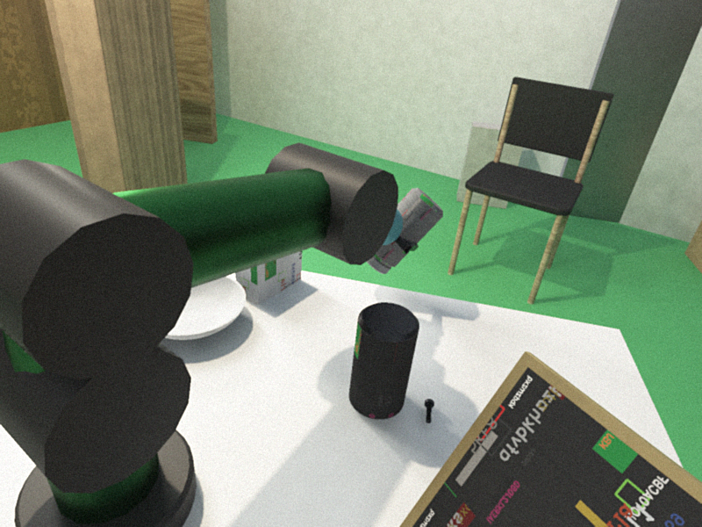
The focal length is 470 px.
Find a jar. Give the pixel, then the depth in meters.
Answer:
[413, 229], 0.689 meters

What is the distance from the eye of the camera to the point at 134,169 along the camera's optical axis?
6.672 feet

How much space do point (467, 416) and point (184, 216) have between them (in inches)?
15.56

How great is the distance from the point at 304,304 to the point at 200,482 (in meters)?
0.31

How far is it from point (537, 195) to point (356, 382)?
1.70 metres

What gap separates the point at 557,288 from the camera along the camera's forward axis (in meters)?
2.24

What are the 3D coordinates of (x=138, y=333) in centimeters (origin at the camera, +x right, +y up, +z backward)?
(-13.8, -4.5, -30.7)

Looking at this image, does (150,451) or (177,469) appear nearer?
(150,451)

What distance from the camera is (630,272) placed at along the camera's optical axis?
2.44 m

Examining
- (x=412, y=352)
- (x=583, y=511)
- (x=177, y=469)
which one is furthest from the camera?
(x=412, y=352)

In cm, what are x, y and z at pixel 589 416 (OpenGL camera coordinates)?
(16.2, -10.4, -32.3)

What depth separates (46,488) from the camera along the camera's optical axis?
0.40 m

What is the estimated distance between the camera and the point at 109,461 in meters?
0.33

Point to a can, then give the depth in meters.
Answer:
(383, 359), 0.489 meters

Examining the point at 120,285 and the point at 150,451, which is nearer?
the point at 120,285

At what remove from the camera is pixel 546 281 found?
7.501 ft

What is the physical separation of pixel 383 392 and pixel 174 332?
0.977 ft

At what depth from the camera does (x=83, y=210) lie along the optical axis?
0.27m

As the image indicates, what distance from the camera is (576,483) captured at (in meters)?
0.32
